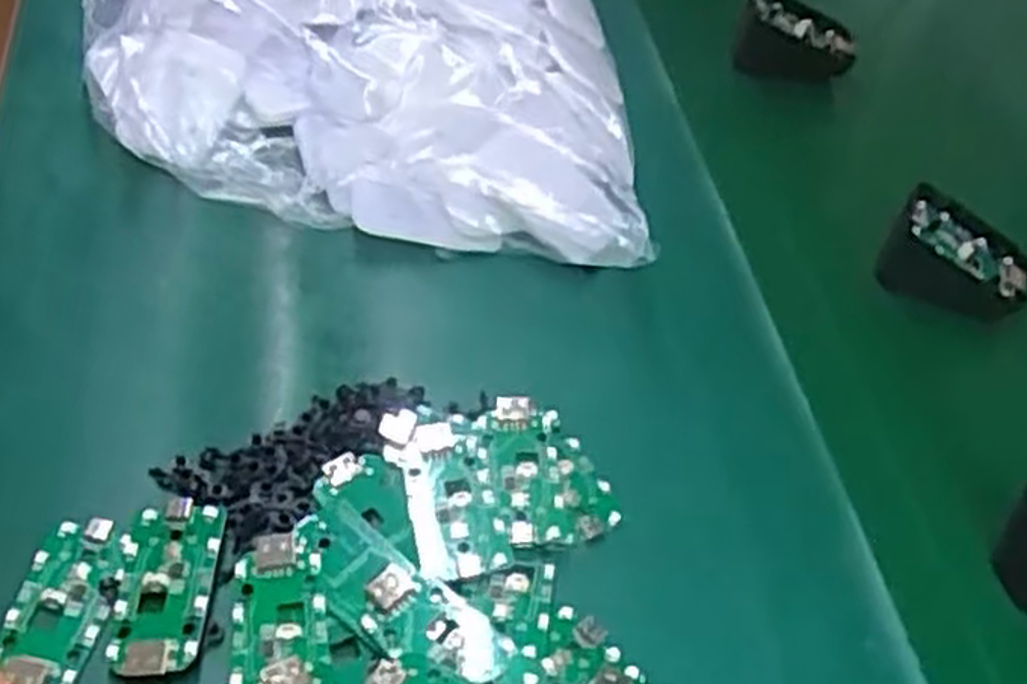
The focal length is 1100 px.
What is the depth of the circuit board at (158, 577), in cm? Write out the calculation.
Edge pixels: (180, 497), (150, 678)
Actual size ≈ 6.0 cm
Size in the image = √((180 − 150)² + (678 − 497)²) = 183 px
Depth = focal length × actual size / size in the image = 1100 × 6.0 / 183 = 36.1 cm
